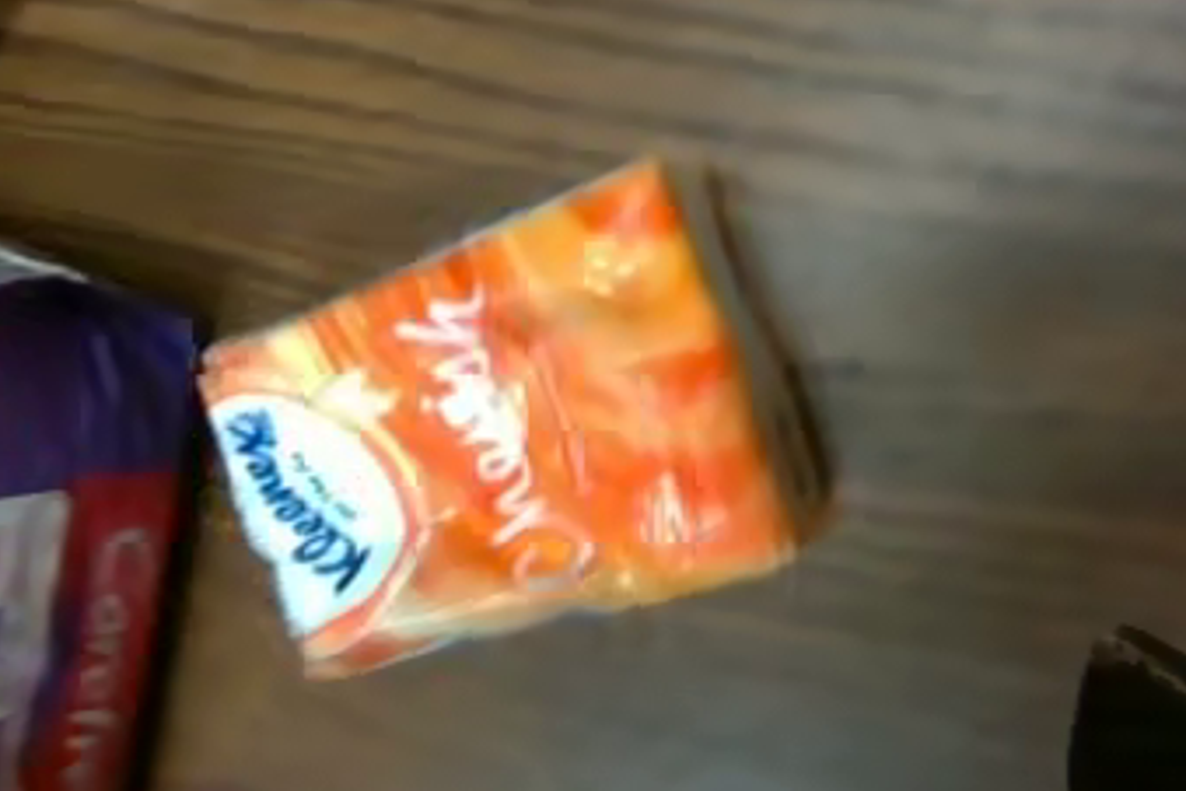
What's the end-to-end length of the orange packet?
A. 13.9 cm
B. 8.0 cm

B. 8.0 cm

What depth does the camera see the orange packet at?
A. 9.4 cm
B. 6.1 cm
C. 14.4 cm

C. 14.4 cm

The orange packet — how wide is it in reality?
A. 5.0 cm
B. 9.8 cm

A. 5.0 cm

